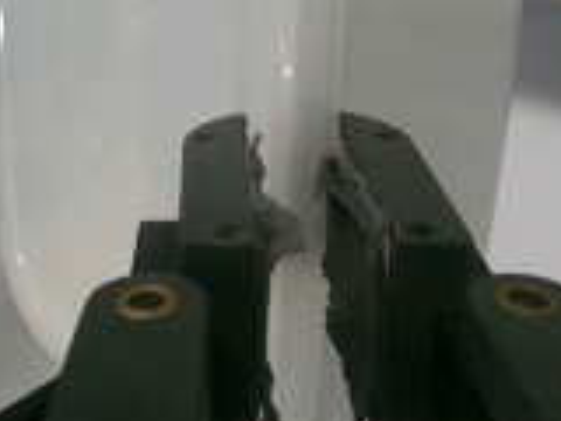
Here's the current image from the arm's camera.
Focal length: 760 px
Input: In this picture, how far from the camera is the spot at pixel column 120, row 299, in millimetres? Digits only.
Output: 69
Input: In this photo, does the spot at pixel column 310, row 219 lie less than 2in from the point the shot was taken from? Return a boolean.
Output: false
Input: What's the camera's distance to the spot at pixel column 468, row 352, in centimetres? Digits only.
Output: 7.0
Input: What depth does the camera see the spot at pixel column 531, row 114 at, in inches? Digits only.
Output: 11.2
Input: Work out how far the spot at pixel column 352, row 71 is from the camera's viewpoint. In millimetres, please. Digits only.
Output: 119
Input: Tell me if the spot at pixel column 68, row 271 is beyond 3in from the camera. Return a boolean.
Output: true
